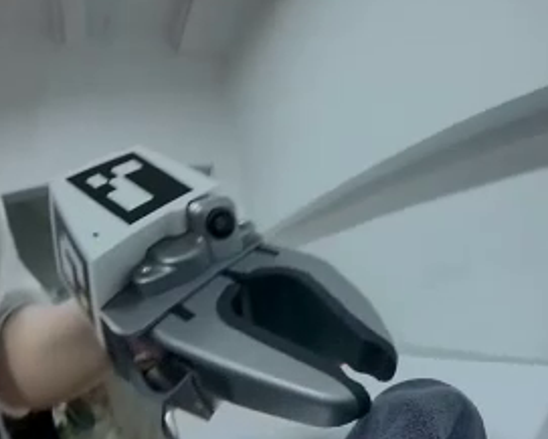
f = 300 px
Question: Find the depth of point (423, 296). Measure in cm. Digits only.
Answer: 106.7

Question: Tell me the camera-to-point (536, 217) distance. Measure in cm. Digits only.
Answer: 64.1

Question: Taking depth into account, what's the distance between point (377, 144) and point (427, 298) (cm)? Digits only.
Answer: 61.6

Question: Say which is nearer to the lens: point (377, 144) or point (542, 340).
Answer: point (542, 340)

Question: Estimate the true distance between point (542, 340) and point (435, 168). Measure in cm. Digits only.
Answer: 70.0

